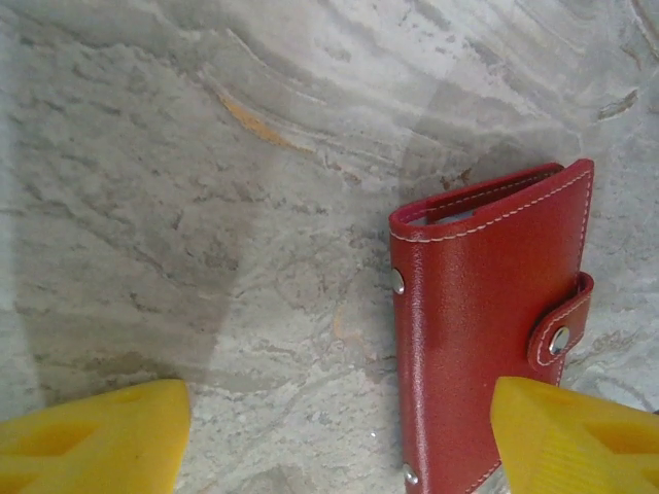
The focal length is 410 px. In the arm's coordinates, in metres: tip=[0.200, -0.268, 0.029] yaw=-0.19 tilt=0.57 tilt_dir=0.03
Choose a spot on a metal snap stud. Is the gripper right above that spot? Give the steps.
Metal snap stud: pixel (396, 278)
Spot straight below the gripper: (303, 360)
Error right in the image ≈ 0.020 m
Error up in the image ≈ 0.023 m
Image right, in the arm's axes = (cos(yaw), sin(yaw)) = (cos(-0.19), sin(-0.19)) = (0.982, -0.189)
Image up, in the arm's axes = (-sin(yaw), cos(yaw)) = (0.189, 0.982)
Move = error right · image right + error up · image up = 0.020 · (0.982, -0.189) + 0.023 · (0.189, 0.982) = (0.024, 0.019) m
Target = tip + move = (0.200, -0.268) + (0.024, 0.019) = (0.224, -0.249) m
Distance to move = √(0.024² + 0.019²) = 0.031 m
Lined up (within 0.02 m)? 0.031 ≥ 0.02, so no
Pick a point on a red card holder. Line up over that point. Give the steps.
Red card holder: pixel (492, 290)
Spot straight below the gripper: (303, 360)
Error right in the image ≈ 0.044 m
Error up in the image ≈ 0.018 m
Image right, in the arm's axes = (cos(yaw), sin(yaw)) = (cos(-0.19), sin(-0.19)) = (0.982, -0.189)
Image up, in the arm's axes = (-sin(yaw), cos(yaw)) = (0.189, 0.982)
Move = error right · image right + error up · image up = 0.044 · (0.982, -0.189) + 0.018 · (0.189, 0.982) = (0.047, 0.009) m
Target = tip + move = (0.200, -0.268) + (0.047, 0.009) = (0.247, -0.259) m
Distance to move = √(0.047² + 0.009²) = 0.048 m
Lined up before the move (within 0.02 m)? 0.048 ≥ 0.02, so no
